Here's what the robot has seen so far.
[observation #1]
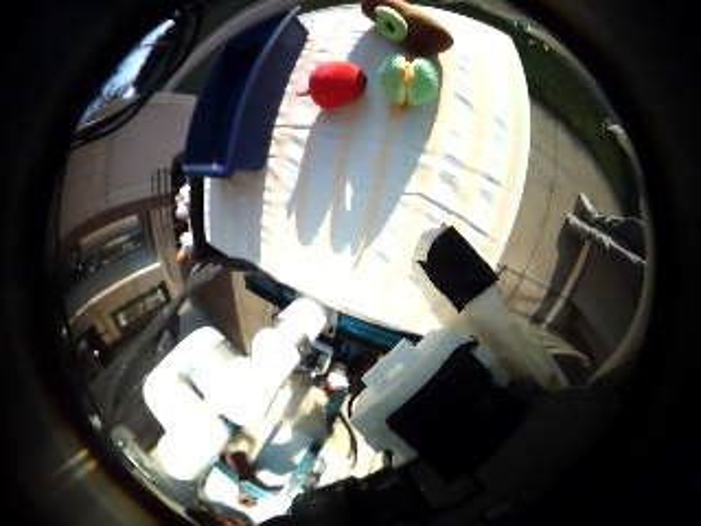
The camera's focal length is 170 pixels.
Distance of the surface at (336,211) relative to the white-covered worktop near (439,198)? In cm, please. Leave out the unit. 16.2
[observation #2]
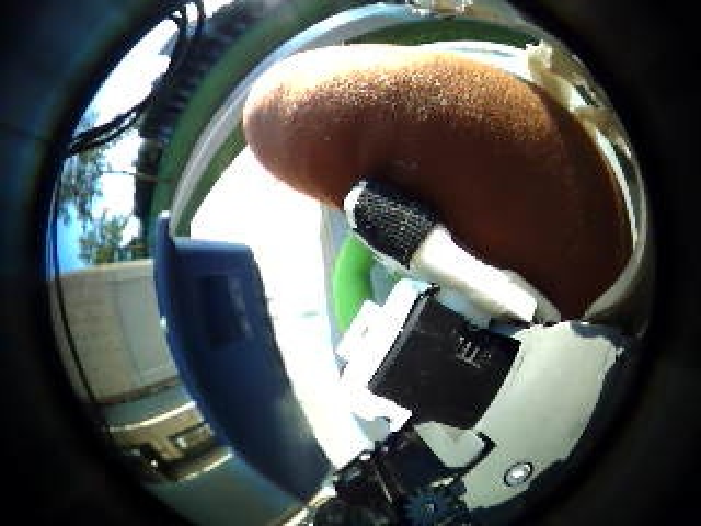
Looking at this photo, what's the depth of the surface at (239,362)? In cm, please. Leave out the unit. 11.0
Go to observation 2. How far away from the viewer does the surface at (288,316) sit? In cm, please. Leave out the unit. 14.9
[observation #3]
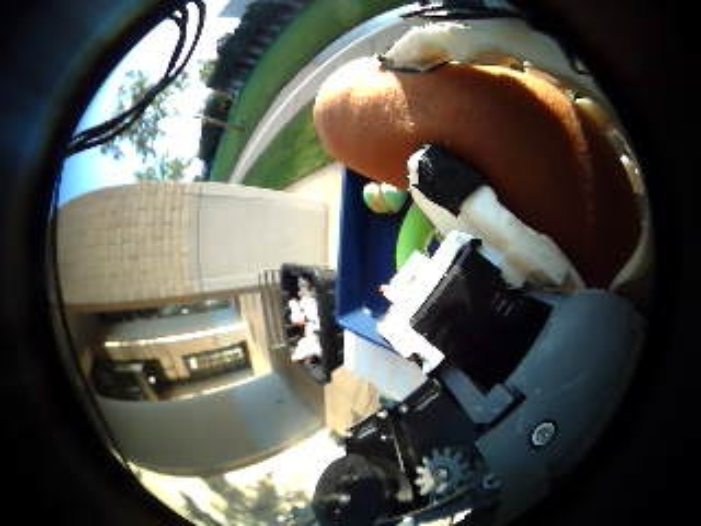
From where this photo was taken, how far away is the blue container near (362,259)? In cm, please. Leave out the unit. 41.9
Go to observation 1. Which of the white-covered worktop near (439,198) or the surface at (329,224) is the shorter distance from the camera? white-covered worktop near (439,198)
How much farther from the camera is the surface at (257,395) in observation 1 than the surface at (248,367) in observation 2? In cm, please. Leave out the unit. 5.9
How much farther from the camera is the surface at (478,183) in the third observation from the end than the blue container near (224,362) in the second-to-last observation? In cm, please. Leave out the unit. 8.9
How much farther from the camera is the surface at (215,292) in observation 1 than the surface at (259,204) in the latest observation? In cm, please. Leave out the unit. 96.5
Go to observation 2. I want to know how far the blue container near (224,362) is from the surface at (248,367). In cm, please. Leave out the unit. 2.5
